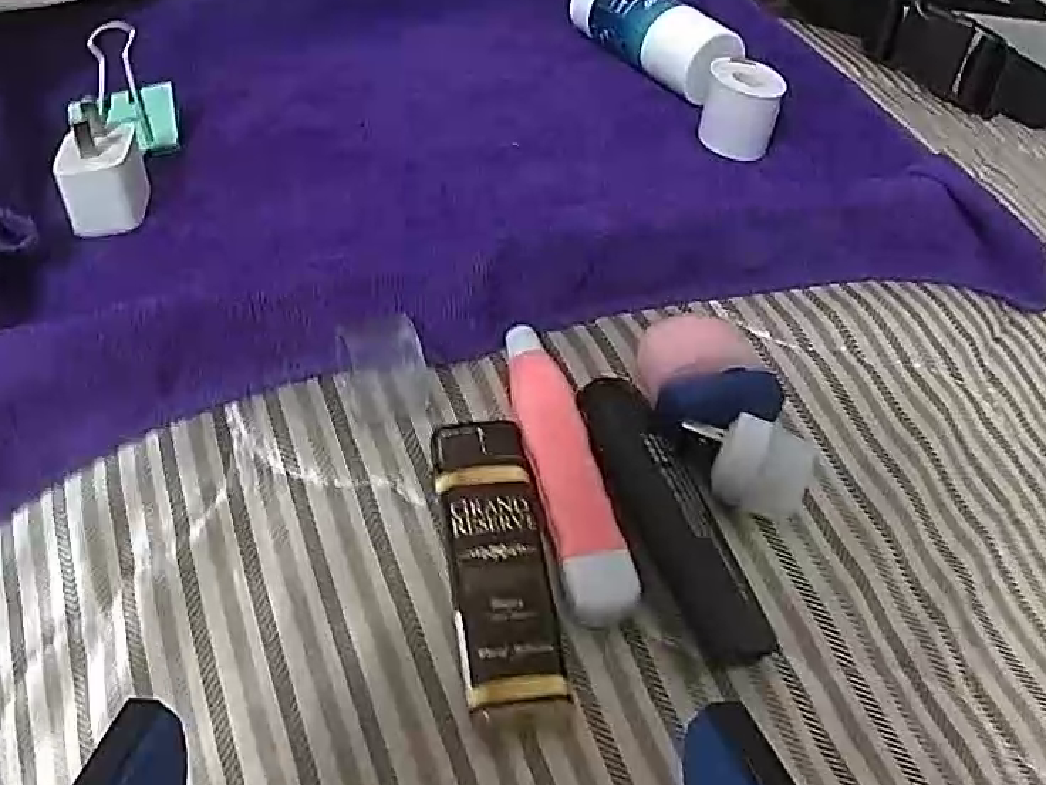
If you crop this photo a little at a time from the bottom edge, which of the pink puff or the pink tube at pixel 572,481 gets cut off first?
(a) the pink puff (b) the pink tube
Answer: b
To slide the pink tube at pixel 572,481 away from the white cap at pixel 741,107, which way do I push it, right or left, from the camera's view?
(a) right (b) left
Answer: b
If the image were spun a whole turn in its own plane, would the dark bottle at pixel 502,580 lie to the left or right of the pink puff?
(a) right (b) left
Answer: b
Suppose the lens faces north horizontally: is the pink puff more to the east or west of the image centre?
(a) east (b) west
Answer: a
From the camera's view, which side of the white charger plug should I push, left or right, to slide it toward the white cap at pixel 741,107?
(a) left (b) right
Answer: a
Which fits the blank to make this false, farther from or closer to: 'the blue-and-white bottle at pixel 648,26 is ___ the camera than the black tube at pixel 668,526'?
(a) farther from (b) closer to
Answer: b
